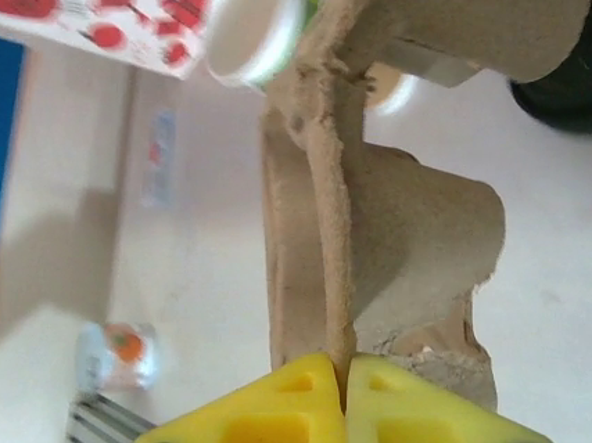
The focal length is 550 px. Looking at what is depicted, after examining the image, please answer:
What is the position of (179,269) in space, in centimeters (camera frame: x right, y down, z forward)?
(-12.9, 5.3, 62.3)

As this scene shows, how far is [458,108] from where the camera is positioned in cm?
35.3

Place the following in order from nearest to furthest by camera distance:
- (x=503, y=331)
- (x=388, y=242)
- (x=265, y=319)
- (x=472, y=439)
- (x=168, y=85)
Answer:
(x=472, y=439)
(x=388, y=242)
(x=503, y=331)
(x=265, y=319)
(x=168, y=85)

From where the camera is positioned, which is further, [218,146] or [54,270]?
[54,270]

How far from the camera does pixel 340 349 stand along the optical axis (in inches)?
3.33

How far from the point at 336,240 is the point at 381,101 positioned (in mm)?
324

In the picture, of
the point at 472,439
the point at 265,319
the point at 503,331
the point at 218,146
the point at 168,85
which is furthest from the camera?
the point at 168,85

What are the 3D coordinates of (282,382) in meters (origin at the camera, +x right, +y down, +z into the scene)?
(-0.002, 0.024, 0.082)

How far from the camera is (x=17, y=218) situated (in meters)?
0.764

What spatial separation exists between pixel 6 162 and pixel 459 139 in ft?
2.105

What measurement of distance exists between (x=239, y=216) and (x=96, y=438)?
0.396 meters

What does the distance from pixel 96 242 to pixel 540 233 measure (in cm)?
68.6

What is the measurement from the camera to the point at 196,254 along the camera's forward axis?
596mm

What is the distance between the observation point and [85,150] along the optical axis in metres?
0.822

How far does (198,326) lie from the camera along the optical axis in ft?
1.888

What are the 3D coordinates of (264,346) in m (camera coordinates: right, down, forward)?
(-0.027, 0.109, 0.486)

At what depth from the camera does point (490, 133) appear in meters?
0.332

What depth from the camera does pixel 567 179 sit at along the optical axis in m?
0.291

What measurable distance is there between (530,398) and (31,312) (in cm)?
68.5

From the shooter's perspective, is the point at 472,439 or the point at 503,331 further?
the point at 503,331

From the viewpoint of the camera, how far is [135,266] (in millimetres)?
712

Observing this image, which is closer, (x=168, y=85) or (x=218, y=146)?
(x=218, y=146)

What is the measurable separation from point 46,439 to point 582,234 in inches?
30.16
